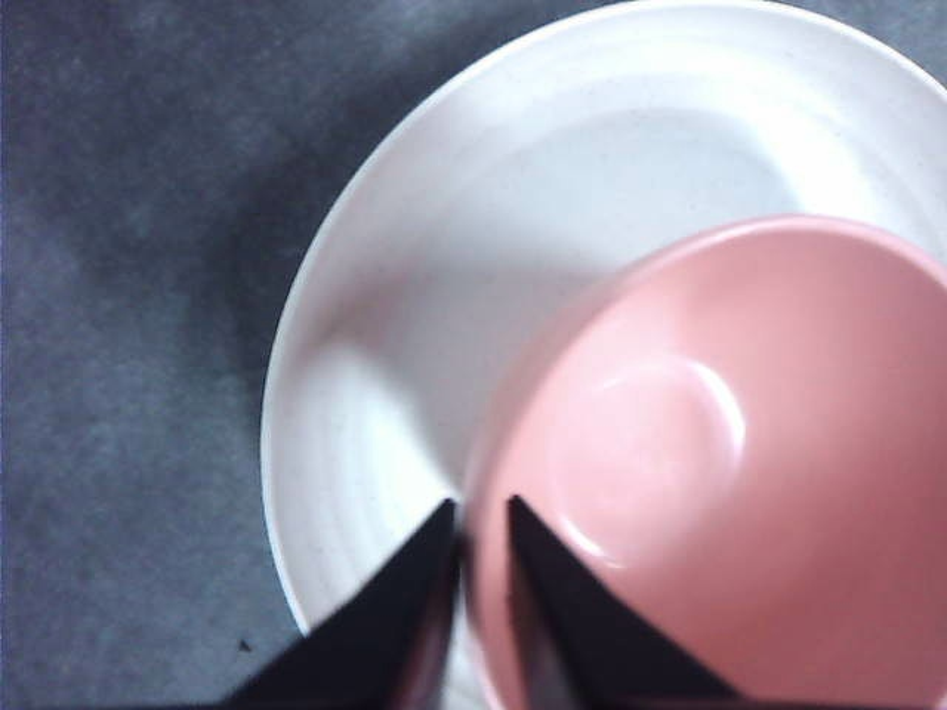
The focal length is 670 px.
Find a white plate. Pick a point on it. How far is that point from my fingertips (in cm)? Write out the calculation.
Where the fingertips would meet: pixel (489, 517), depth ≈ 12.3 cm
White plate: pixel (626, 129), depth ≈ 16.2 cm
Forward = object depth - fingertip depth = 16.2 - 12.3 = 3.9 cm
Right of the fingertips ≈ 3.3 cm
Down from the fingertips ≈ -8.4 cm
Total distance = √(forward² + right² + down²) = √(3.9² + 3.3² + (-8.4)²) = 9.8 cm
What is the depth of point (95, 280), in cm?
15.9
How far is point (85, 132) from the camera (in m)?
0.154
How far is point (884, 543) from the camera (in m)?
0.150
